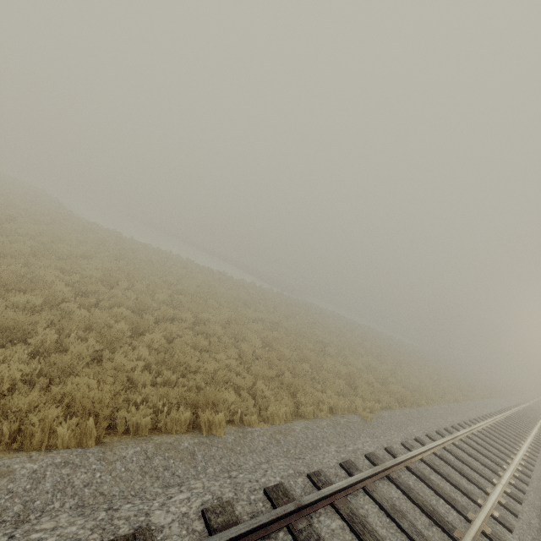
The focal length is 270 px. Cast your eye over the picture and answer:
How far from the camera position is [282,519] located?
12.1 feet

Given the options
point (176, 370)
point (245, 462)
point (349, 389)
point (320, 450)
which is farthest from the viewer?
point (349, 389)

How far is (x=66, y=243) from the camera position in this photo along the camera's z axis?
13812 millimetres

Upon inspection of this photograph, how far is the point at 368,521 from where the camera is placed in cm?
443

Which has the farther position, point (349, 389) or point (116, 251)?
point (116, 251)

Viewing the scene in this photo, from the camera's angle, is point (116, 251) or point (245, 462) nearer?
point (245, 462)

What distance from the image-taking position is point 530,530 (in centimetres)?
624

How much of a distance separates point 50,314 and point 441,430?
13745mm

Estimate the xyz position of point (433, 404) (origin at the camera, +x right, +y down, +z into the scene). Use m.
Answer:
(8.59, 7.07, 14.28)

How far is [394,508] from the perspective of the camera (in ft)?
16.0

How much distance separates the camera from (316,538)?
3654mm

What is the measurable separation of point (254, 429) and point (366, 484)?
2353 mm

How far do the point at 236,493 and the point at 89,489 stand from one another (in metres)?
1.89

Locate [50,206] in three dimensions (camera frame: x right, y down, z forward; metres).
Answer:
(-19.51, -5.66, 23.97)

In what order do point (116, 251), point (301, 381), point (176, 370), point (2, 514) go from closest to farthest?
point (2, 514)
point (176, 370)
point (301, 381)
point (116, 251)

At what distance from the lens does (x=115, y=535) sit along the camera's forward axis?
279cm

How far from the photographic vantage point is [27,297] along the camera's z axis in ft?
22.4

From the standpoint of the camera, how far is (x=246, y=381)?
781 cm

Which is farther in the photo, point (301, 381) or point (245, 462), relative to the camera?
point (301, 381)

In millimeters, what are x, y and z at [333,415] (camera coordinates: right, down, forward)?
(1986, 4572, 8531)

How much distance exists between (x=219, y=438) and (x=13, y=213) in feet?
59.6

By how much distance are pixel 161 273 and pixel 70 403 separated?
12.9 m
